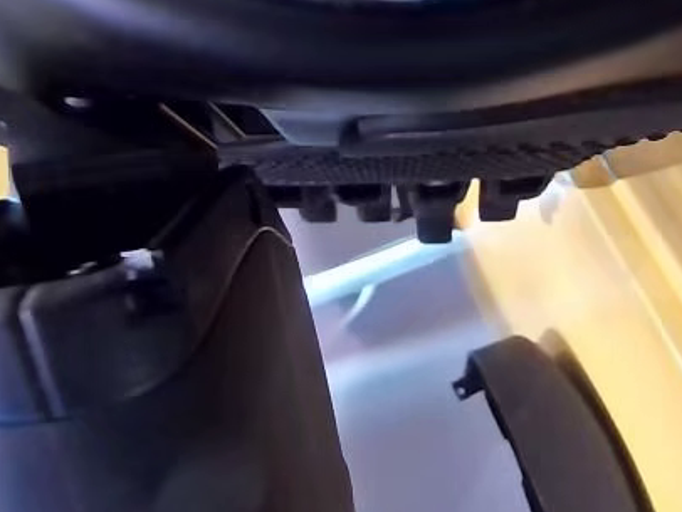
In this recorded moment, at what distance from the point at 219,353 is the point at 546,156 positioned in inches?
2.13

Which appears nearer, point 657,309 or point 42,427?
point 42,427

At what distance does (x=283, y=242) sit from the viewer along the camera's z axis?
0.080m

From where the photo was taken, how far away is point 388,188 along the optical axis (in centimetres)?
10.1

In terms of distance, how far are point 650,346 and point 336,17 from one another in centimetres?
12.9

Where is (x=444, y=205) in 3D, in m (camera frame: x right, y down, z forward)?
(0.021, -0.010, 0.106)

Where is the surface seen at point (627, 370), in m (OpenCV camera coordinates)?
(0.089, 0.036, 0.156)

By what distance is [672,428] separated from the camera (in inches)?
5.52

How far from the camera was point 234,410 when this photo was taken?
0.198 feet

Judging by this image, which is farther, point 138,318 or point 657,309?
point 657,309

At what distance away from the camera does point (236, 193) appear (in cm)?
6.7

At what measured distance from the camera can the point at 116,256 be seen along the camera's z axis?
0.061 m

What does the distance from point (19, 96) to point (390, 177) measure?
5.3 cm

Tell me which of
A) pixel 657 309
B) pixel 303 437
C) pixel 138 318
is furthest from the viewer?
pixel 657 309

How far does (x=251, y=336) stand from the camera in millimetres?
65

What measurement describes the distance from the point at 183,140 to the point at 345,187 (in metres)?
0.040

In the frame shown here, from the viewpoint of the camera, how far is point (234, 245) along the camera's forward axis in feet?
0.214

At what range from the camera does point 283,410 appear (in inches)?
2.72

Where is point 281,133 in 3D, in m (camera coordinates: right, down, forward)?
(-0.008, -0.017, 0.070)

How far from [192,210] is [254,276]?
1.3 cm

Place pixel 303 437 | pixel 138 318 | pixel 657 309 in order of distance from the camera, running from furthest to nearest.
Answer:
pixel 657 309 > pixel 303 437 > pixel 138 318

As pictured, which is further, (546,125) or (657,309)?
(657,309)
